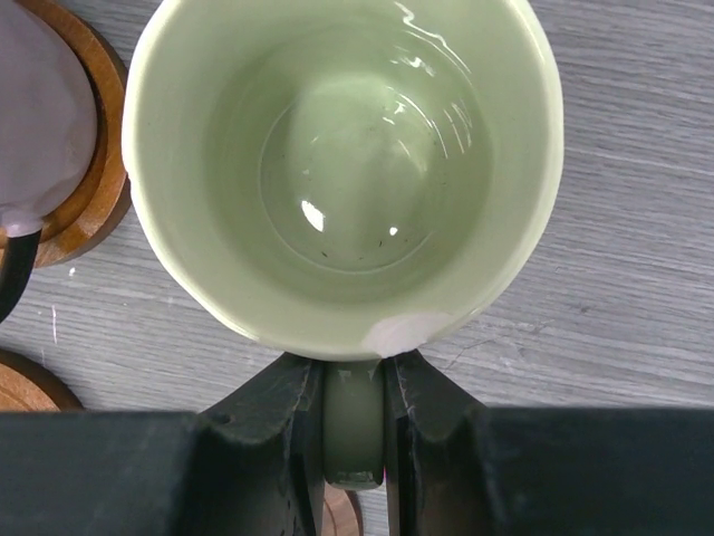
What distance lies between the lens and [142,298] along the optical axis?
205 millimetres

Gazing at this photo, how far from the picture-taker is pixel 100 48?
0.599 ft

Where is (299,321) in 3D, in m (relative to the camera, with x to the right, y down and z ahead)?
(-0.013, 0.012, 0.110)

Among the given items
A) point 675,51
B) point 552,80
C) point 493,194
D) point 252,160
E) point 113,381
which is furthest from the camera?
point 113,381

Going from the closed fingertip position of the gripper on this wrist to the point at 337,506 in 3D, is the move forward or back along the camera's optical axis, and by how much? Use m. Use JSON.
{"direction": "forward", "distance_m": 0.053}

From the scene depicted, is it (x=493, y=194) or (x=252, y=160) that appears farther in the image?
(x=252, y=160)

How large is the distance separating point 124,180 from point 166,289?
4.7 centimetres

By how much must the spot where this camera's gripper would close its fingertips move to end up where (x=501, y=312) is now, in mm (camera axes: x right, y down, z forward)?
(59, -2, 45)

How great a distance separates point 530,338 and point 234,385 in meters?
0.125

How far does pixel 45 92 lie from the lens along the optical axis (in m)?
0.153

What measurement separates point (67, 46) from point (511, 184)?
16.8cm

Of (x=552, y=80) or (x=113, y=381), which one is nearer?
(x=552, y=80)

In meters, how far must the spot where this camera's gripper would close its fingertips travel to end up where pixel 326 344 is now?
0.047

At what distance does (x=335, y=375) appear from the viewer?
4.19 inches

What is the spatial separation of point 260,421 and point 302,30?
9.0 centimetres

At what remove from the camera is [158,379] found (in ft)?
0.683

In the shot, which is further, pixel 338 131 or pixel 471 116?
pixel 338 131

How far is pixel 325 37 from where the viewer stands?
119 mm

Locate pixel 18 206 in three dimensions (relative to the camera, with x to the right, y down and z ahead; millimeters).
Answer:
(-115, -21, 164)

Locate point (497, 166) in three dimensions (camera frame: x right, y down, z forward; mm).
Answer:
(33, -24, 113)

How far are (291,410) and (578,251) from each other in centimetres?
14.9

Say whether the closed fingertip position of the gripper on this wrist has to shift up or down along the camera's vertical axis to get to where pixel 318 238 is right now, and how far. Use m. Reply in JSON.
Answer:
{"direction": "up", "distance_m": 0.029}

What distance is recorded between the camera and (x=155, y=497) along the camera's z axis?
0.038m

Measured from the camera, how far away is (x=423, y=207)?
0.141m

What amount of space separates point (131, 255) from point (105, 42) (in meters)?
0.083

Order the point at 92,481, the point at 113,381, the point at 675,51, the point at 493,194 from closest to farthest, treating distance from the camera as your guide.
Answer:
the point at 92,481 → the point at 493,194 → the point at 675,51 → the point at 113,381

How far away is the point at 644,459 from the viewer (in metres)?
0.032
